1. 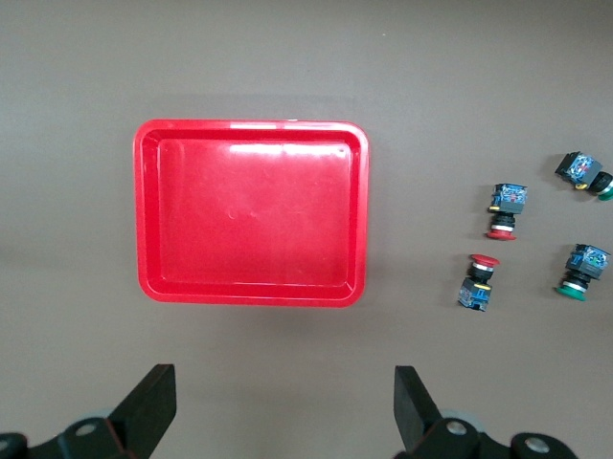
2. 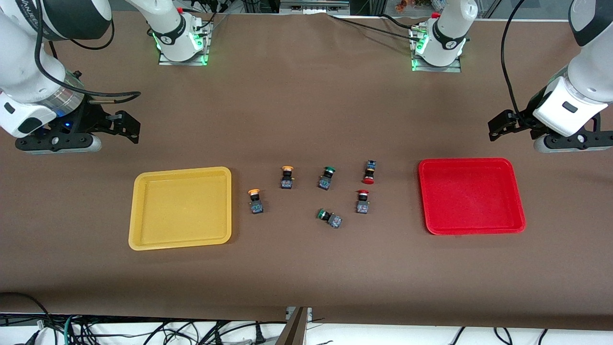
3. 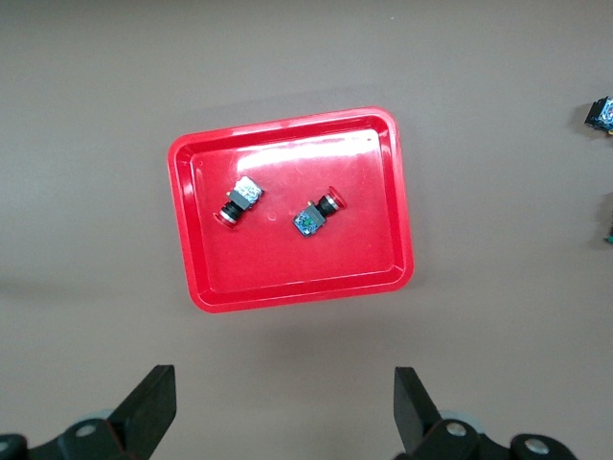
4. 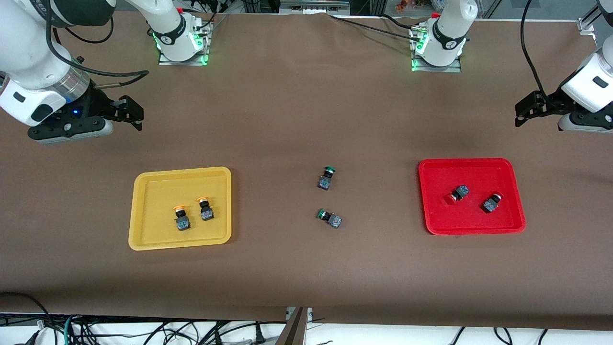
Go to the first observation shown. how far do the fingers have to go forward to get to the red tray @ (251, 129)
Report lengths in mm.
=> 372
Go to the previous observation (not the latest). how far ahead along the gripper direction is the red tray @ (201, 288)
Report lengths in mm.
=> 394
